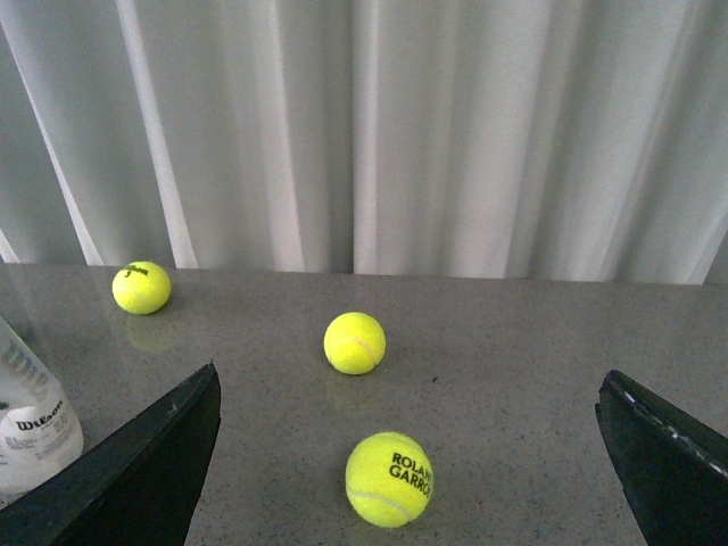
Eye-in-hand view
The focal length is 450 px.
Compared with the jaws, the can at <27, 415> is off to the left.
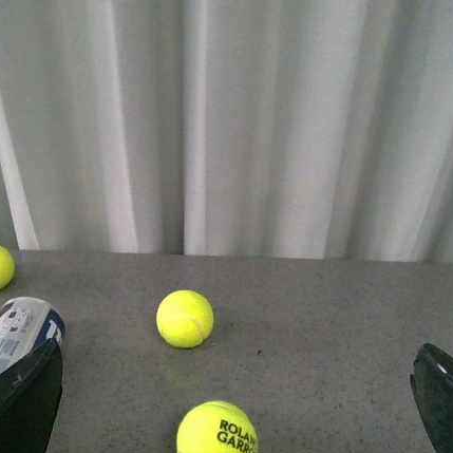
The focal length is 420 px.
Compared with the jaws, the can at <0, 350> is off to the left.
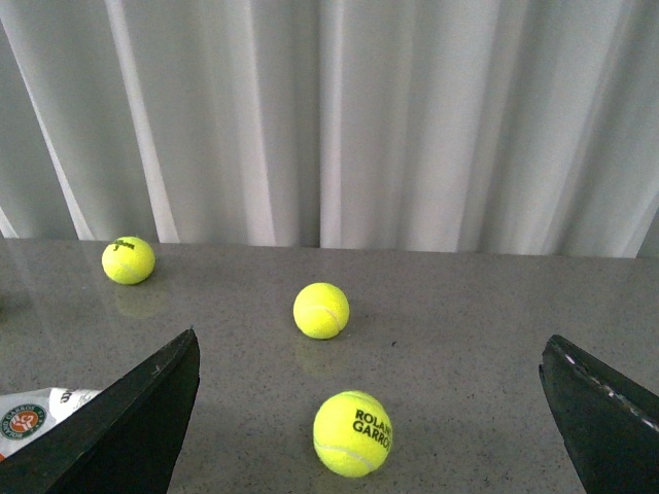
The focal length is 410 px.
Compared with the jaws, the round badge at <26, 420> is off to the left.
